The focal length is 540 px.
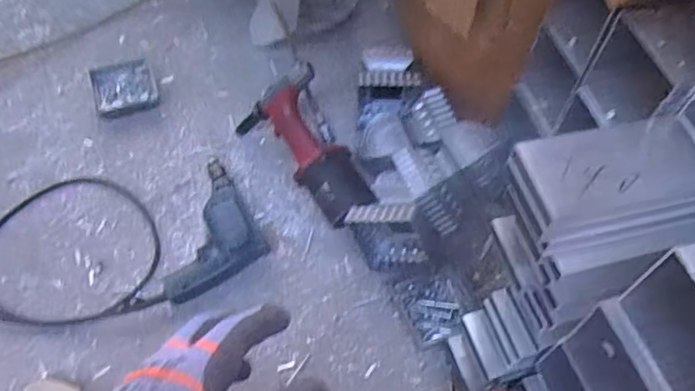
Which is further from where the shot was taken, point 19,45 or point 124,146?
point 19,45

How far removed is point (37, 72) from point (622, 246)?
0.99 m

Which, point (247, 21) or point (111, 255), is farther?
point (247, 21)

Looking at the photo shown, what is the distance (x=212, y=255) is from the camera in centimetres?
77.3

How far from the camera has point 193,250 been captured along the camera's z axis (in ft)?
2.68

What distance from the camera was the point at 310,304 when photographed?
30.58 inches

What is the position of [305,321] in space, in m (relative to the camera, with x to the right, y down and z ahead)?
(-0.060, 0.176, 0.763)

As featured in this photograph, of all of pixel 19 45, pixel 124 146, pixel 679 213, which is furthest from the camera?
pixel 19 45

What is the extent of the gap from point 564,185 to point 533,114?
0.904 feet

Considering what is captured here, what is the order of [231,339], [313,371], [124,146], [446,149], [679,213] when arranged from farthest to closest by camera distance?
[124,146] > [446,149] > [313,371] > [679,213] > [231,339]

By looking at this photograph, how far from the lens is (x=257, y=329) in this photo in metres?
0.30

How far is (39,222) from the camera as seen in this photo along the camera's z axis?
32.39 inches

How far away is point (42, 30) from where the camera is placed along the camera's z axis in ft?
3.46

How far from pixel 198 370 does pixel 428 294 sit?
553mm

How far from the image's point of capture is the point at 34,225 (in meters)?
0.82

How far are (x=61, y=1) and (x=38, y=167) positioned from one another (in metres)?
0.41

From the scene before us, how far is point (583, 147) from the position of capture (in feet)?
1.60

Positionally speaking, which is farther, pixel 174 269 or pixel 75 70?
pixel 75 70

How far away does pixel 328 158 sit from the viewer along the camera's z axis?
0.80 metres

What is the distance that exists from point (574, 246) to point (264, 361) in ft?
1.38

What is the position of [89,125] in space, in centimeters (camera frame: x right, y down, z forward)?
(-44.5, -12.1, 94.2)

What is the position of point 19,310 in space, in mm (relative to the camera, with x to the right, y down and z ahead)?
(-454, 159, 753)

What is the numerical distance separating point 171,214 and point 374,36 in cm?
51.4
